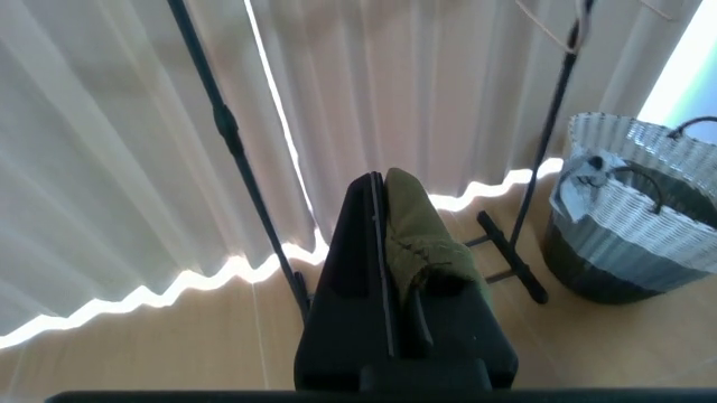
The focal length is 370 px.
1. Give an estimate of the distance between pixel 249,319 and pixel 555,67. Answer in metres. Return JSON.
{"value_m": 1.279}
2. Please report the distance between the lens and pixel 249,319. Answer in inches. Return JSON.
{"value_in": 48.2}
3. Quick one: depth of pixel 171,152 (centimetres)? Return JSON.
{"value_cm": 96.3}
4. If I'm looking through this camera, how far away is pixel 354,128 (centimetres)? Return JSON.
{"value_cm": 105.1}
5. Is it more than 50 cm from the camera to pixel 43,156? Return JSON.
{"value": true}
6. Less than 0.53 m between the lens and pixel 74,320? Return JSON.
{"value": false}
